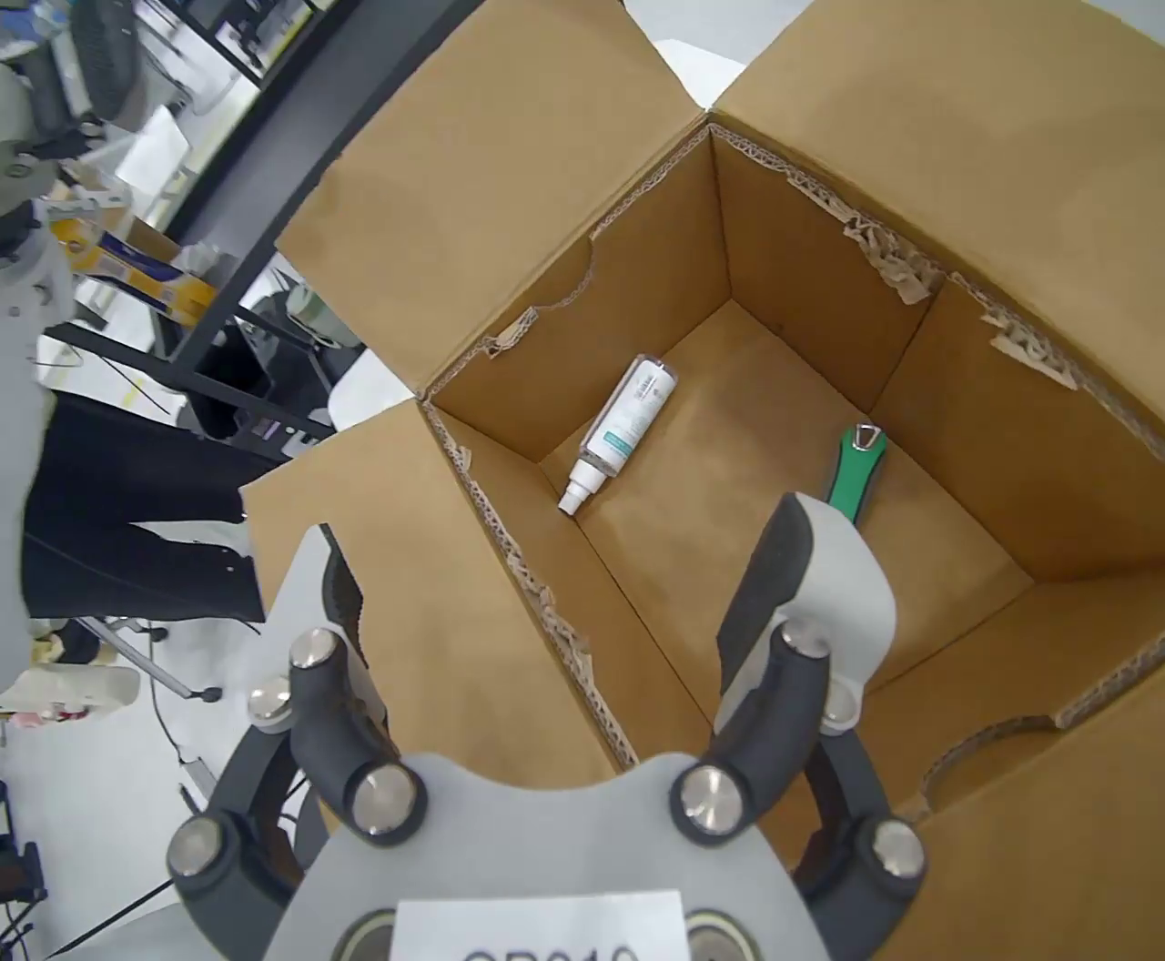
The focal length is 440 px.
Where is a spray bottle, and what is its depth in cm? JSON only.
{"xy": [628, 415], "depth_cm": 34.7}
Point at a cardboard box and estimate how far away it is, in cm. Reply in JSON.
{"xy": [508, 180], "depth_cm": 24.6}
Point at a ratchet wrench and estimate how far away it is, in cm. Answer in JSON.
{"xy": [854, 478], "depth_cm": 29.4}
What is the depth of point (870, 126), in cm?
18.3
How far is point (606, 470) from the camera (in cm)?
35.8
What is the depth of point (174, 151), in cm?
106.6
